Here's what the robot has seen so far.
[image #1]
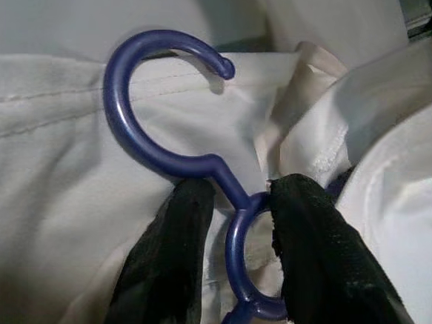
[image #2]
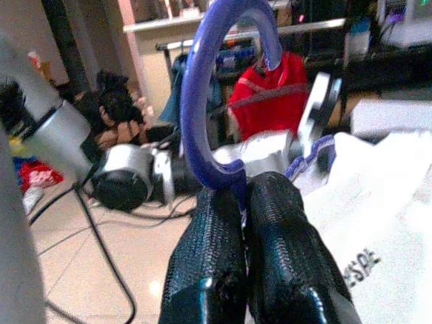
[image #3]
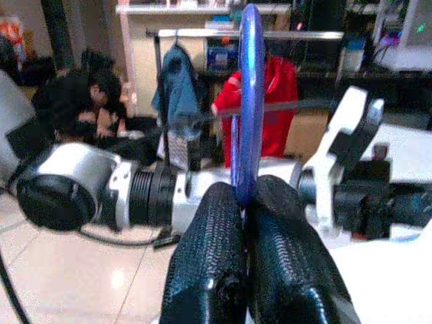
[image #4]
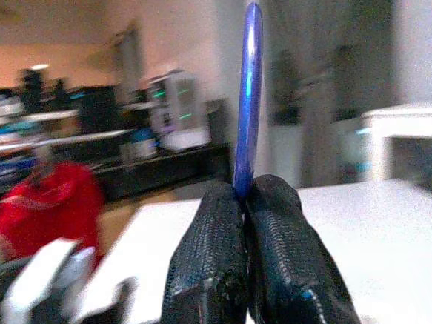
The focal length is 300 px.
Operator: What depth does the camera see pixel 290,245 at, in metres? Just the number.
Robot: 0.063
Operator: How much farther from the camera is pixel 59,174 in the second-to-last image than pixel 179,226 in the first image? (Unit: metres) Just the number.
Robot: 0.182
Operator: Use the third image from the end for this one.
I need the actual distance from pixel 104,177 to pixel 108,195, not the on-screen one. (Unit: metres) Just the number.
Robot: 0.023
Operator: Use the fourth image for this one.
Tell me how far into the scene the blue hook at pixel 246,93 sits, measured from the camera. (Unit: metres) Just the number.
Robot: 0.078
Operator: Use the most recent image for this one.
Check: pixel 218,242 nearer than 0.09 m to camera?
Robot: yes
